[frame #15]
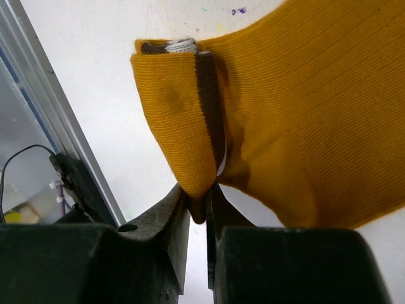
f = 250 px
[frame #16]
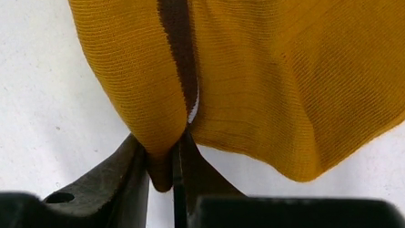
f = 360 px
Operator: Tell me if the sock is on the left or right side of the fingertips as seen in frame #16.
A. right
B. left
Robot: A
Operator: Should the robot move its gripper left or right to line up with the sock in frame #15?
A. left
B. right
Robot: B
